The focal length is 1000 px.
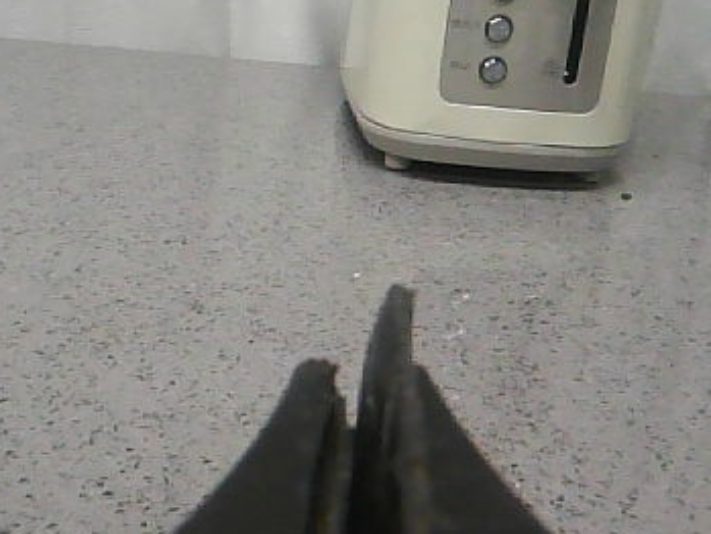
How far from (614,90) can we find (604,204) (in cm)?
5.8

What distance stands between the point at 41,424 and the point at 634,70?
35.0 centimetres

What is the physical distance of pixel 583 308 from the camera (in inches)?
15.39

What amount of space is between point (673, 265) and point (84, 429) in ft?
0.881

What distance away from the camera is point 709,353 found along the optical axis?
36.6 centimetres

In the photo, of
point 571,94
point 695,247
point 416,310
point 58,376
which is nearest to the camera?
point 58,376

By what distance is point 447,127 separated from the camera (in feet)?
1.643

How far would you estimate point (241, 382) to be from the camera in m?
0.318

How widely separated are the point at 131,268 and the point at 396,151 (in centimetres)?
17.6

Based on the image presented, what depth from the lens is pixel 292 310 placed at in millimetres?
367

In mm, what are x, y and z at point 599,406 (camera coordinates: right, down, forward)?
(79, 45, 324)

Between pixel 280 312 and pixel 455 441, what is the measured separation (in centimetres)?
27.2

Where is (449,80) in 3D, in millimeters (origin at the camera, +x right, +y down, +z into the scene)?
(47, -93, 492)

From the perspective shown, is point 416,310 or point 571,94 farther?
point 571,94

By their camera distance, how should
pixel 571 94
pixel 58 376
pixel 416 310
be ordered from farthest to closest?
pixel 571 94 → pixel 416 310 → pixel 58 376

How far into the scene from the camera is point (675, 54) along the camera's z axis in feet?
2.523

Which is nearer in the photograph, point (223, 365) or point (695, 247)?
point (223, 365)

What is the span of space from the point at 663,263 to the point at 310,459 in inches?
14.88

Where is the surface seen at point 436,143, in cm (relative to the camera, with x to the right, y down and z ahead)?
(4.2, -6.3, 50.5)

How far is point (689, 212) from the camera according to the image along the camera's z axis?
1.674 feet

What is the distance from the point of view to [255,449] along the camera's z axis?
3.74 inches

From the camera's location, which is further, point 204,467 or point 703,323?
point 703,323

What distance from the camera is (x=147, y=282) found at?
0.378m
